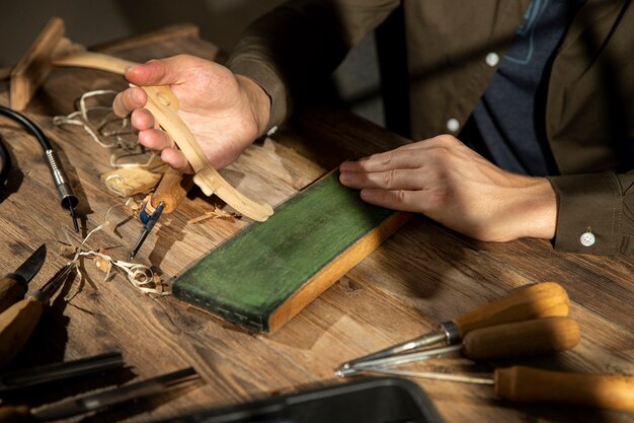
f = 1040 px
The shirt cuff near x=588, y=213 vs the wood chisel near x=490, y=344, which is nearer the lens?
=> The nearer one is the wood chisel.
How wide should I open the fingers to get around the wooden board near x=287, y=257 (inches)?
=> Roughly 3.0 inches.
width of the carved wooden object near x=34, y=64 (inches)?
=> I'd put it at 1.3 inches.
would the shirt cuff near x=588, y=213 be more than 1.7 inches across
(yes/no)
=> yes
What depth would a depth sensor at the camera report for the wooden board near x=287, y=257 (inches)?
=> Approximately 34.4 inches.
